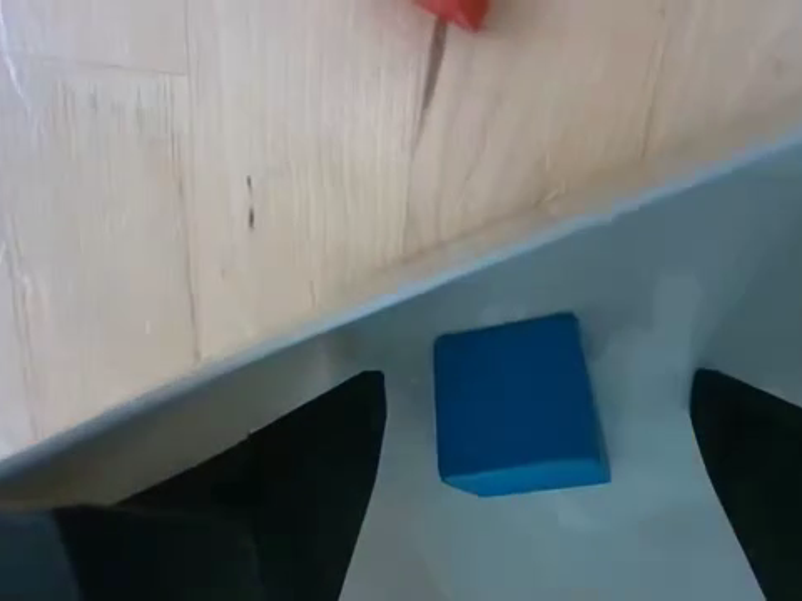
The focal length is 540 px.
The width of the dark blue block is 0.034 m.
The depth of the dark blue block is 0.114 m.
